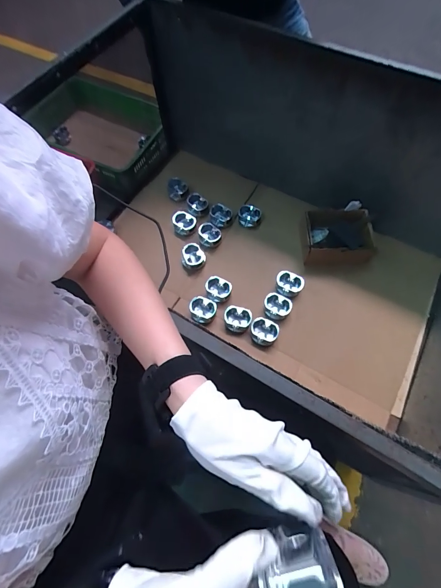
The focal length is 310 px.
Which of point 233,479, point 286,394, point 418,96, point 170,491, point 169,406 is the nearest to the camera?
point 233,479

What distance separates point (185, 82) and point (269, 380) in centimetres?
86.7

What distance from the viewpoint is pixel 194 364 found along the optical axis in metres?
0.297

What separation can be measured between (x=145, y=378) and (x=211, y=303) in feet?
2.066

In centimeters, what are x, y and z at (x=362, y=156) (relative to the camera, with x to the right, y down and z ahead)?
(44.3, -42.9, 96.2)

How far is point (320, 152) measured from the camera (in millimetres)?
1044

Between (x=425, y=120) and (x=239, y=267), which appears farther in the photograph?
(x=239, y=267)

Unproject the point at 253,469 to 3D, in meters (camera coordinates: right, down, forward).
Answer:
(0.026, 0.138, 0.246)

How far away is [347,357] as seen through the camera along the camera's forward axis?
0.878 meters

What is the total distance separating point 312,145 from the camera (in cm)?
102.5

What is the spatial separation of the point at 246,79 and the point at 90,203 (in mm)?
738

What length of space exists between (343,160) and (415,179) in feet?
0.744

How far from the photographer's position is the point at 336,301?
3.150 ft

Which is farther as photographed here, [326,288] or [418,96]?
[326,288]

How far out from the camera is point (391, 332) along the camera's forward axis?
2.970ft

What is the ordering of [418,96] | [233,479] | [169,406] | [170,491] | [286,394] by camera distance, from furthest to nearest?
[418,96]
[170,491]
[286,394]
[169,406]
[233,479]

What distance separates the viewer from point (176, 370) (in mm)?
284

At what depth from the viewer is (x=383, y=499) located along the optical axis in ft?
2.890

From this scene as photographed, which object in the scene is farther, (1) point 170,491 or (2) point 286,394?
(1) point 170,491

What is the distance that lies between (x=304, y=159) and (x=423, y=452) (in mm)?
995

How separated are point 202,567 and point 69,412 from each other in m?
0.154

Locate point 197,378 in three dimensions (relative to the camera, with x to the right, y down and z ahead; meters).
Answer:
(-0.021, 0.079, 0.290)

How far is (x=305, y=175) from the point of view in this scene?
116.3 cm
